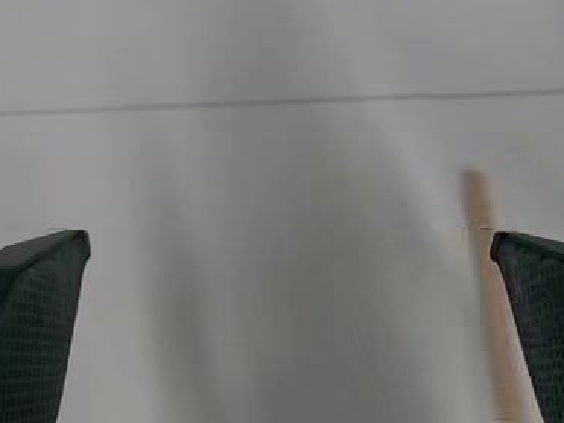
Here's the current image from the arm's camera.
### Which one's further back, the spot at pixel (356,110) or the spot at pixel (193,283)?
spot at pixel (356,110)

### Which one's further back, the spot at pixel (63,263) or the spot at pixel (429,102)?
spot at pixel (429,102)

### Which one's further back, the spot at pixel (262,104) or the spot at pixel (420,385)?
spot at pixel (262,104)

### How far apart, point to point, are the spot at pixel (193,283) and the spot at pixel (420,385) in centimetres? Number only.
8.1

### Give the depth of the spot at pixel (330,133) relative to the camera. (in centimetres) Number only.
24.4

